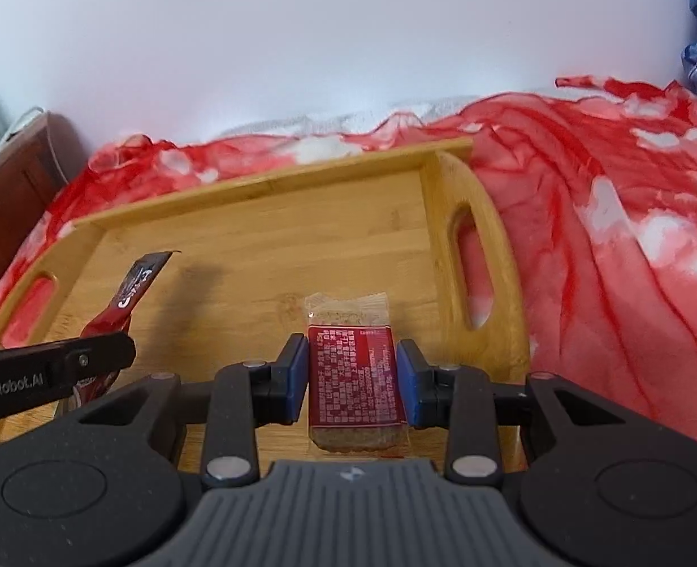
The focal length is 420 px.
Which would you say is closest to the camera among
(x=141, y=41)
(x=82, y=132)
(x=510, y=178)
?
(x=510, y=178)

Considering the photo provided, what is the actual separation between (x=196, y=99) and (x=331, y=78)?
7.85 inches

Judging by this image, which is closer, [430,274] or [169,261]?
[430,274]

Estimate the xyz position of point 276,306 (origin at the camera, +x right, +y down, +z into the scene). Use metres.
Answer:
(-0.042, 0.014, 0.245)

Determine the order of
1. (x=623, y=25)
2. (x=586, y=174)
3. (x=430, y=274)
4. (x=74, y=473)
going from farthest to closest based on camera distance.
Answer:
(x=623, y=25) > (x=586, y=174) > (x=430, y=274) > (x=74, y=473)

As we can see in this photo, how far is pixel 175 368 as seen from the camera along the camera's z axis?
0.228 meters

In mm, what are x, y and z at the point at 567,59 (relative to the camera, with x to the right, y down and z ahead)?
(281, -280, 430)

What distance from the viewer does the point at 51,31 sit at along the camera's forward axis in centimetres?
44.4

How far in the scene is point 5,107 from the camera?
0.540 m

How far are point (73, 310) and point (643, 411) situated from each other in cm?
38.5

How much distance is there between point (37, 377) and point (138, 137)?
22.50 inches

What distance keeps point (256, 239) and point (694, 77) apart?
546 mm

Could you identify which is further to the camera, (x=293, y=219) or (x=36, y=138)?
(x=36, y=138)

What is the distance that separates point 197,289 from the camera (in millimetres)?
272

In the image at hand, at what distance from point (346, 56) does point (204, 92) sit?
208 mm

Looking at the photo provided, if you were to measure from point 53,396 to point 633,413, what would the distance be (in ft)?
0.567

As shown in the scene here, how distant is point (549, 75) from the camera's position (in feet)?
1.481

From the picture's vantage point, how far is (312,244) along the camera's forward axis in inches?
10.87

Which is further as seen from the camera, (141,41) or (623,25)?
(141,41)

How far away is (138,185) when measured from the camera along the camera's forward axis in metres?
0.443

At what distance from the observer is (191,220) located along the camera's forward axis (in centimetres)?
33.6

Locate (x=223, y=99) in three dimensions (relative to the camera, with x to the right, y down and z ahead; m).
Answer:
(-0.176, -0.253, 0.532)

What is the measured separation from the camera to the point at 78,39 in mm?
458
